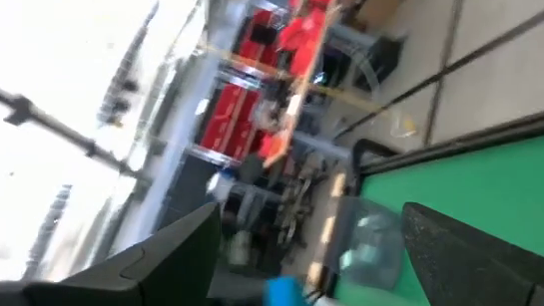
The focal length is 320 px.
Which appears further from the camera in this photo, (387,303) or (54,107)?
(54,107)

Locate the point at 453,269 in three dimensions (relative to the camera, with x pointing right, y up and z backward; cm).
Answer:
(4.5, -2.9, -7.7)

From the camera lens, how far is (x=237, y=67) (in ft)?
14.023

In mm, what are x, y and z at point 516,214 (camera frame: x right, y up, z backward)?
(268, -68, -342)

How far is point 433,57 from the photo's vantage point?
2.303 metres

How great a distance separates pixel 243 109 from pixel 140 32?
5.057 feet

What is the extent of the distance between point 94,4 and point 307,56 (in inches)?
91.11

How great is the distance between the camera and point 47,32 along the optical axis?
2.903 meters

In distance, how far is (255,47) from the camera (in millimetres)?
4181

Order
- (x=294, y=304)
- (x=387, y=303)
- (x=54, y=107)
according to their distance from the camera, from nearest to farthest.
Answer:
1. (x=294, y=304)
2. (x=387, y=303)
3. (x=54, y=107)

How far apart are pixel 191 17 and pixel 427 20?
3015 mm

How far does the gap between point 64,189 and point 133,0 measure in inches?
89.16

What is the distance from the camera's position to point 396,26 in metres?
3.209

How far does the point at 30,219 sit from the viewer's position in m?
3.255

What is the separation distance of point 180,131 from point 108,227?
1474mm

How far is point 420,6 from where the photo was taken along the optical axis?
2839 mm

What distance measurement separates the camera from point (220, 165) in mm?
4021

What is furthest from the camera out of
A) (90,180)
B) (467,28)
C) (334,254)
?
(90,180)

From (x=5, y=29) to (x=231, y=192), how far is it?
2.538 metres

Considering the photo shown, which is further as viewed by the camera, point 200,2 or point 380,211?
point 200,2

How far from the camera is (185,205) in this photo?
4.017 meters

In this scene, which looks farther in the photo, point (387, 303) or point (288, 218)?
point (288, 218)

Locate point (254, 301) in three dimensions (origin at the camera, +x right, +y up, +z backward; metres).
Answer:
(-0.013, -0.109, -0.233)
